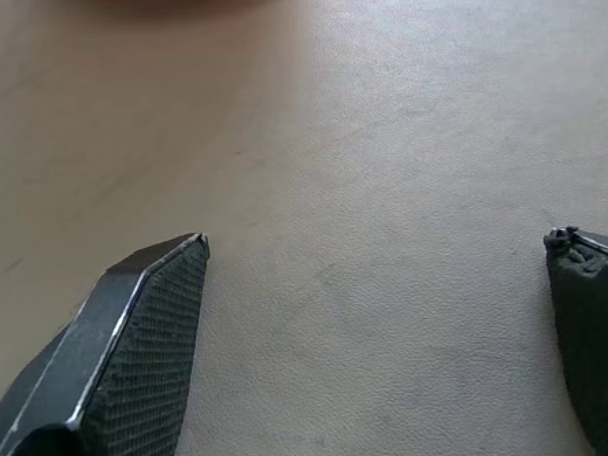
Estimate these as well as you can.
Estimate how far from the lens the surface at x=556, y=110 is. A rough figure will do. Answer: 5 in
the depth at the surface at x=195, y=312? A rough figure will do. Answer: 4 in
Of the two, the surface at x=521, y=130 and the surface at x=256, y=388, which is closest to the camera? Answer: the surface at x=256, y=388
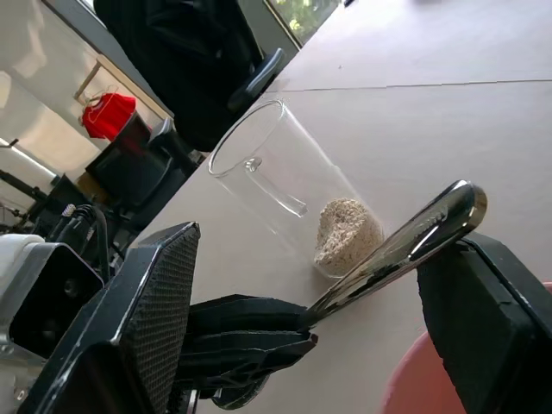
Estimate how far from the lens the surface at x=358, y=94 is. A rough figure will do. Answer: 16 in
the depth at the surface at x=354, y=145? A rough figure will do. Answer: 13 in
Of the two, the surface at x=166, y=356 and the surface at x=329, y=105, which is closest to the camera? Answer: the surface at x=166, y=356
